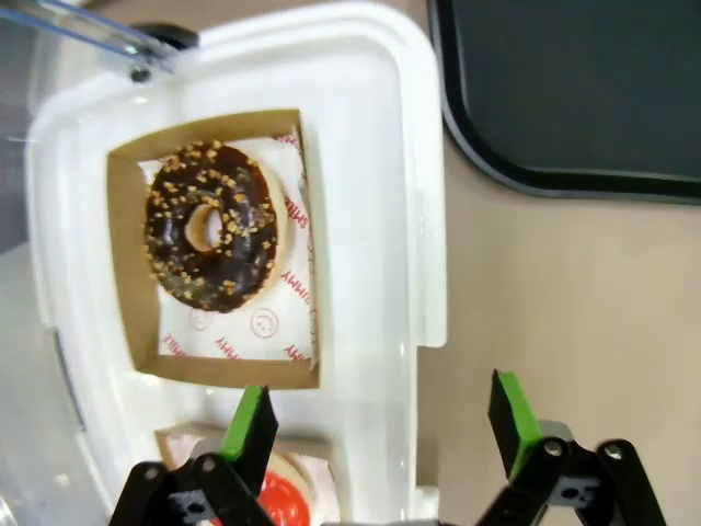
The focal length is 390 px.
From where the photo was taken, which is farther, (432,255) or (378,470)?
(378,470)

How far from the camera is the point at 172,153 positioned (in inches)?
8.32

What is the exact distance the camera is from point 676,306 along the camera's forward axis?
19.8cm

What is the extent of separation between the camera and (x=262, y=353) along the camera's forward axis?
0.775 ft

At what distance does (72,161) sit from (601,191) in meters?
0.37

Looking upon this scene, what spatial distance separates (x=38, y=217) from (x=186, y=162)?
0.17m

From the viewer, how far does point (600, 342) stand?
21.2 centimetres

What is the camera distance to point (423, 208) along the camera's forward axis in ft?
0.62

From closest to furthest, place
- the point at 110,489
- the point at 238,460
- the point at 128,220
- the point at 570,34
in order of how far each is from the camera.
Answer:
the point at 238,460 → the point at 570,34 → the point at 128,220 → the point at 110,489

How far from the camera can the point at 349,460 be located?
0.25 meters

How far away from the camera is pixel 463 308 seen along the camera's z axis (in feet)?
0.73

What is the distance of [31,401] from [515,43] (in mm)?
436

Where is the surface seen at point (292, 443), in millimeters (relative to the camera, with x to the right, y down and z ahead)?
(-43, 105, 244)

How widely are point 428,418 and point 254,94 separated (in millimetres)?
226

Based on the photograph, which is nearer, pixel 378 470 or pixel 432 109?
pixel 432 109

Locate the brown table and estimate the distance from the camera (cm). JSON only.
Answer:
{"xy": [570, 330], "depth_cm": 21.3}

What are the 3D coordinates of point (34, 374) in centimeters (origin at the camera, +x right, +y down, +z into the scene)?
(-27.0, 7.6, 24.6)

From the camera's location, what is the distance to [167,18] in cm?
21.3
